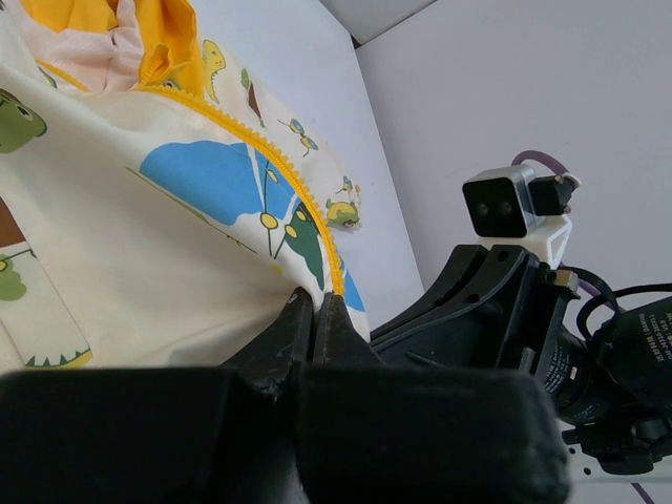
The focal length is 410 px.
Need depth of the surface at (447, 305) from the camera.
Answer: 8.3 in
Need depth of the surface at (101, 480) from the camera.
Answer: 1.1 in
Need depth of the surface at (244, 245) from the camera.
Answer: 5.3 in
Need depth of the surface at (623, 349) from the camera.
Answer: 9.3 in
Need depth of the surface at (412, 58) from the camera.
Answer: 33.8 in
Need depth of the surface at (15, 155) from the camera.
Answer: 5.8 in
